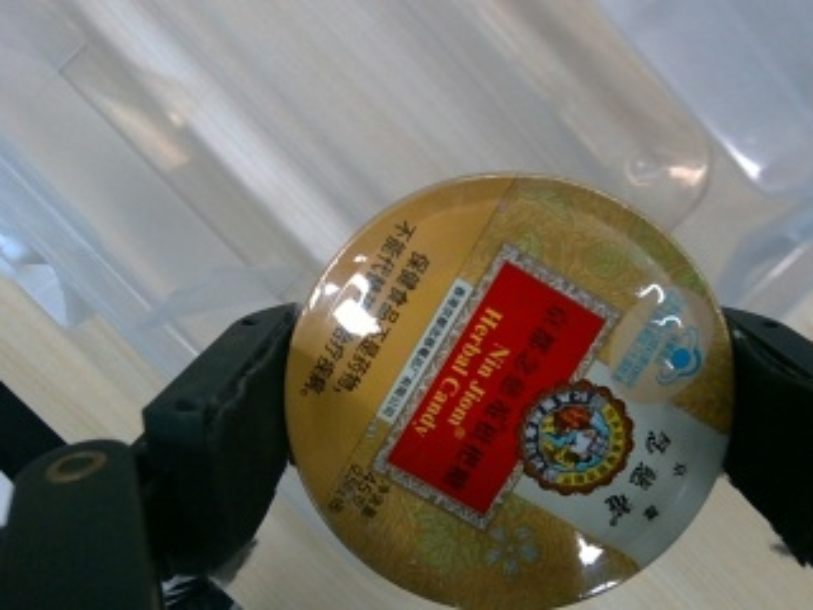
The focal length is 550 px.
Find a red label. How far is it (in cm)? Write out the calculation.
Location: (532, 331)
Edges: (436, 488), (555, 290)
Size in pixels = √((555 - 436)² + (488 - 290)²) = 231 px
Actual size ≈ 3.1 cm
Distance from the camera = focal length × actual size / size in pixels = 550 × 3.1 / 231 = 7.4 cm
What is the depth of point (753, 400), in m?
0.076
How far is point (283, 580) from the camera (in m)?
0.231
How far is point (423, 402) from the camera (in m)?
0.073
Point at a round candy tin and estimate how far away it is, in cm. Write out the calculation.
Location: (509, 374)
Edges: (288, 391), (732, 391)
Size in pixels = 732 - 288 = 444 px
Actual size ≈ 6.0 cm
Distance from the camera = focal length × actual size / size in pixels = 550 × 6.0 / 444 = 7.4 cm
